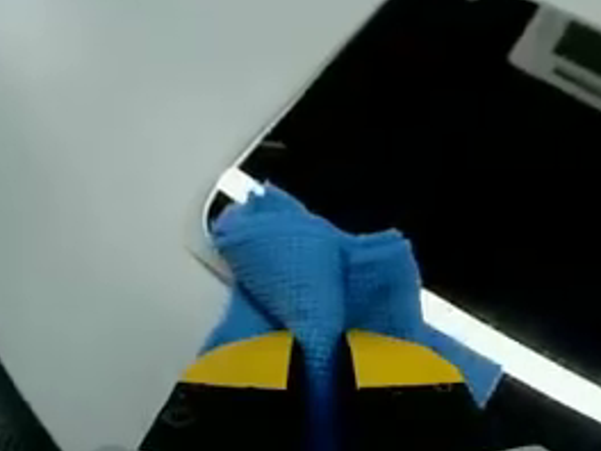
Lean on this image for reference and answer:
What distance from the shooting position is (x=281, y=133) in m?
0.171

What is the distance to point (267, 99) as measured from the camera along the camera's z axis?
7.29 inches

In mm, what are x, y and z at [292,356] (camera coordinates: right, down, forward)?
(-2, 29, 102)

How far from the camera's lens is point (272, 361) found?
3.83 inches

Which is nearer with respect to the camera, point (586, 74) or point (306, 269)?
point (306, 269)

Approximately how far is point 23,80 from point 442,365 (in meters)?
0.251

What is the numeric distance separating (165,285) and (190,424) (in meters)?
0.093

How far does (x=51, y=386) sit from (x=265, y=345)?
10.3cm

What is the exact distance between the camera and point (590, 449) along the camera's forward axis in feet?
0.355

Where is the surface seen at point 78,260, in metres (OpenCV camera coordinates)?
(-0.085, 0.017, 0.174)

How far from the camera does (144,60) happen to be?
0.210m

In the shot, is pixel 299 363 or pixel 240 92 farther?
pixel 240 92

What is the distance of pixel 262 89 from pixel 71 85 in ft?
0.347

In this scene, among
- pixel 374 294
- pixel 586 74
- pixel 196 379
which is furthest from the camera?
pixel 586 74

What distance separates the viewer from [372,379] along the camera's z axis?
0.293ft

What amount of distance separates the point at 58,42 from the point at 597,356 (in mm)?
291

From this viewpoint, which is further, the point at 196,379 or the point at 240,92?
the point at 240,92

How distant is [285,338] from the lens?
10.9 cm

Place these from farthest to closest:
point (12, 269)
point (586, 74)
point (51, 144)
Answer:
1. point (51, 144)
2. point (12, 269)
3. point (586, 74)

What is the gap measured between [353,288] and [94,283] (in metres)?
0.102

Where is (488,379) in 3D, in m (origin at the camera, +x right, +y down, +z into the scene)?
(0.051, 0.045, 0.123)

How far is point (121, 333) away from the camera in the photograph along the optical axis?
15.8 cm

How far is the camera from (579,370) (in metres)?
0.118
